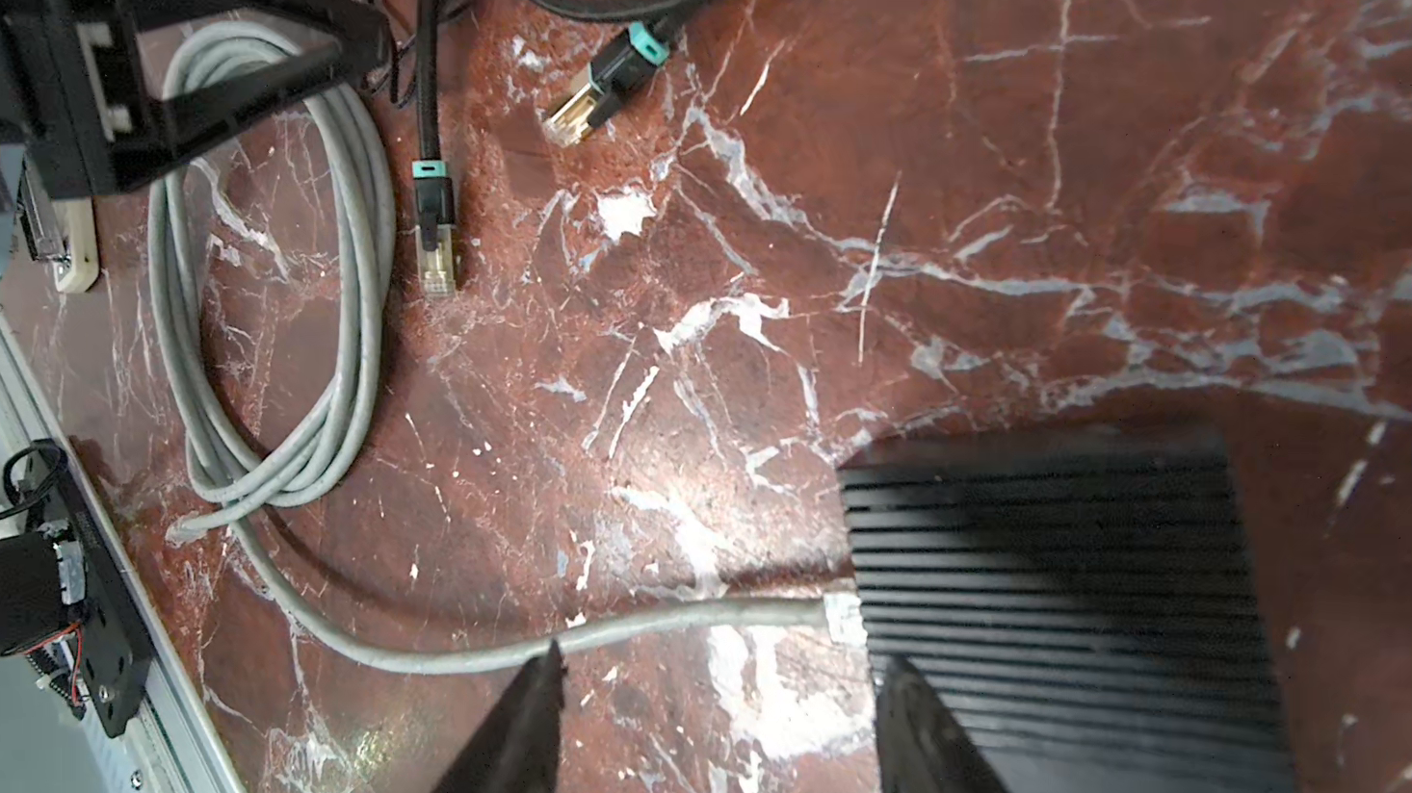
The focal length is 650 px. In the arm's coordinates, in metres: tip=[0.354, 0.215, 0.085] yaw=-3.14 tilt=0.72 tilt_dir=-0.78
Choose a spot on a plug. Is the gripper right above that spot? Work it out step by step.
Plug: pixel (633, 56)
Going straight down, the gripper lands at: (865, 540)
Error right in the picture ~ -0.061 m
Error up in the picture ~ 0.119 m
Picture right, in the arm's axes = (cos(yaw), sin(yaw)) = (cos(-3.14), sin(-3.14)) = (-1.000, -0.002)
Picture up, in the arm's axes = (-sin(yaw), cos(yaw)) = (0.002, -1.000)
Move = error right * picture right + error up * picture up = -0.061 * (-1.000, -0.002) + 0.119 * (0.002, -1.000) = (0.061, -0.119) m
Goal = tip + move = (0.354, 0.215) + (0.061, -0.119) = (0.415, 0.096) m
Distance to move = sqrt(0.061**2 + (-0.119)**2) = 0.134 m
Lined up (within 0.02 m)? 0.134 >= 0.02, so no
